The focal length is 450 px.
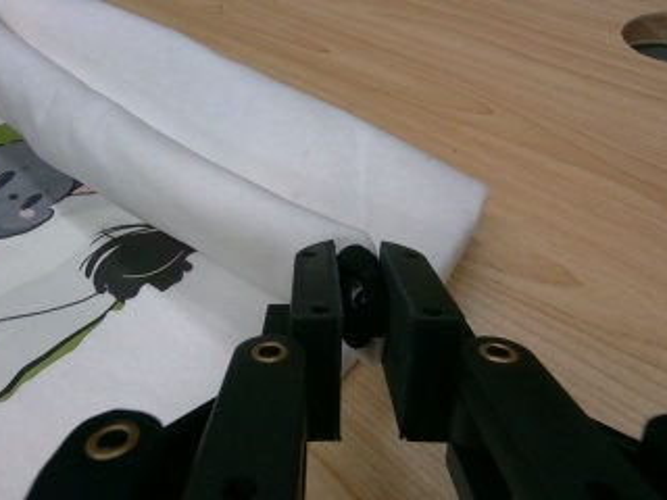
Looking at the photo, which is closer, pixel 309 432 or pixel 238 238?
pixel 309 432

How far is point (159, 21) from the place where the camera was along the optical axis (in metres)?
0.293

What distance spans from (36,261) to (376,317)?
0.150 meters

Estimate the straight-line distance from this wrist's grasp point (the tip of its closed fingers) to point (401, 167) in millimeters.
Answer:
38

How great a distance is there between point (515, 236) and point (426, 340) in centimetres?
10.5

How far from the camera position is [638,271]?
0.497ft

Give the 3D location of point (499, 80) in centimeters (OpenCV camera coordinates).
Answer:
(8.0, -8.2, 22.1)

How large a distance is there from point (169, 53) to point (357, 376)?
0.520 ft

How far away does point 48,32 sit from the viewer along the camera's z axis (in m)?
0.208

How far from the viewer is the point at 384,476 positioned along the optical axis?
0.395 ft

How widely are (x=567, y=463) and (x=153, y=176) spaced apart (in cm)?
12.7

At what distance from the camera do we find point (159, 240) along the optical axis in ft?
0.570

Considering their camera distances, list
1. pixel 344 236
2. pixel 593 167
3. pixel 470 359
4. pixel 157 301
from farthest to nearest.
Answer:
pixel 593 167 > pixel 157 301 > pixel 344 236 > pixel 470 359

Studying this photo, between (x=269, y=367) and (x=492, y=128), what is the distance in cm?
17.1

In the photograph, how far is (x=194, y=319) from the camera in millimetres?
150

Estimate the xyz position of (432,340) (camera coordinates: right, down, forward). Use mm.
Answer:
(16, 15, 74)

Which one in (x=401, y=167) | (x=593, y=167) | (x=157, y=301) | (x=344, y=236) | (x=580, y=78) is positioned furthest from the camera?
(x=580, y=78)

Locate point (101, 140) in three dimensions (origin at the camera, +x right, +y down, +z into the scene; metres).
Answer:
(-0.084, -0.039, 0.159)

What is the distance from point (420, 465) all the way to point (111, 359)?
10.0 cm

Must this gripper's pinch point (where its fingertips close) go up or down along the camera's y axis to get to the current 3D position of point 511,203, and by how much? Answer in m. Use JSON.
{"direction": "up", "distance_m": 0.024}

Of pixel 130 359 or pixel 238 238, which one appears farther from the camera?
pixel 130 359

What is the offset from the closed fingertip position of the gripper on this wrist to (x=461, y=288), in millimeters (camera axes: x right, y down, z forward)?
(39, 6, 40)

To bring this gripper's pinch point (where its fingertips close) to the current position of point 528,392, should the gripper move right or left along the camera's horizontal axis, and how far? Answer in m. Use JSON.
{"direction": "right", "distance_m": 0.022}

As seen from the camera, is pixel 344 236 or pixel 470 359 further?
pixel 344 236

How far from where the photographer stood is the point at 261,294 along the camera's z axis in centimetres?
15.3

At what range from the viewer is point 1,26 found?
0.205 metres

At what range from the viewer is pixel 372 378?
127 millimetres
